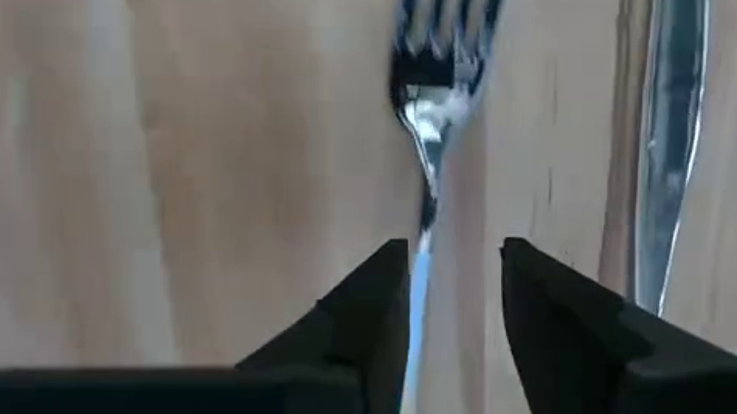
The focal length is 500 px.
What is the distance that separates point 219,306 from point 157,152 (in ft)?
0.144

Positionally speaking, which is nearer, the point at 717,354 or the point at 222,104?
the point at 717,354

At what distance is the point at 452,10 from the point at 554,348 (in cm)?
8.9

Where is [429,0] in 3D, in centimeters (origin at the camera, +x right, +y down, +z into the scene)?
(1.6, -5.3, 12.5)

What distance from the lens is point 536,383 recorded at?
0.083m

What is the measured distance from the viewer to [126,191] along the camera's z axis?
0.130 m

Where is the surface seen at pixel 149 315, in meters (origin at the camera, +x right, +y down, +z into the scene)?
(-0.058, 0.029, 0.139)

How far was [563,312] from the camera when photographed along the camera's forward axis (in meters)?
0.071

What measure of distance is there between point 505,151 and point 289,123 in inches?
2.33

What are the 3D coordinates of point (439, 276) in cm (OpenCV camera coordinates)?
(2.1, 2.0, 14.5)

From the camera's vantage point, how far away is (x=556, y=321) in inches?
2.91

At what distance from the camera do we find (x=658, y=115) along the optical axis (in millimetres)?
139

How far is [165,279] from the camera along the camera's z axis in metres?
0.137

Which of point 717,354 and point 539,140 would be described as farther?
point 539,140

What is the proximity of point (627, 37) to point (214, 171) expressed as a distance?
11.8cm

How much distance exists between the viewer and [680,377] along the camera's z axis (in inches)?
1.95

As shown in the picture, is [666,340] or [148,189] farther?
[148,189]

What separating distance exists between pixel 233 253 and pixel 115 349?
4.1 cm

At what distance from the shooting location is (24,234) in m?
0.130

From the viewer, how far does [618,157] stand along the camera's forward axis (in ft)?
0.463
